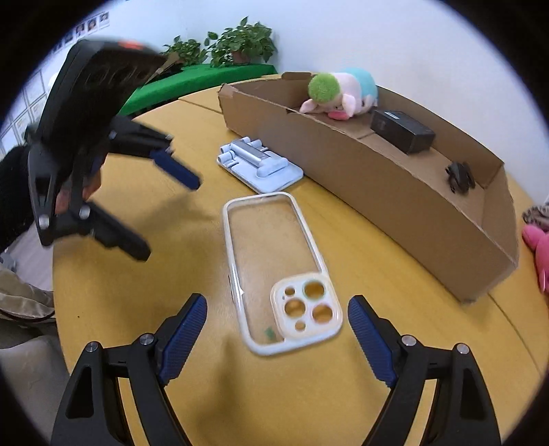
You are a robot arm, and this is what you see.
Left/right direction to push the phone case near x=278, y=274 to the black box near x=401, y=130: right.
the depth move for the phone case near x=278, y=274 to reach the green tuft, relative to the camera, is farther
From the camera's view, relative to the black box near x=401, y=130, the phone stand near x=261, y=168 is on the left.
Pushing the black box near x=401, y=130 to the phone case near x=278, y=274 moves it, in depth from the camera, closer
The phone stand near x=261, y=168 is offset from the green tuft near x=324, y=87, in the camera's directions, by 10 centimeters to the left, 18 centimeters down and 7 centimeters back.
